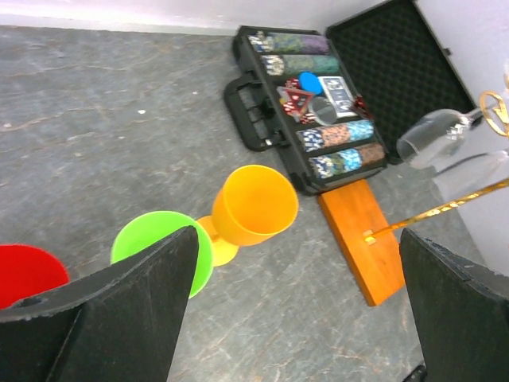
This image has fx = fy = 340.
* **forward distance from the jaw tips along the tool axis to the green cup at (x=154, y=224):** 0.10 metres
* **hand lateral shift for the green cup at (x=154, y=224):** left: 0.13 metres
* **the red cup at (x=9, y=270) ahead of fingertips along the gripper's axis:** 0.04 metres
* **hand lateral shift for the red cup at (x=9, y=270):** left: 0.23 metres
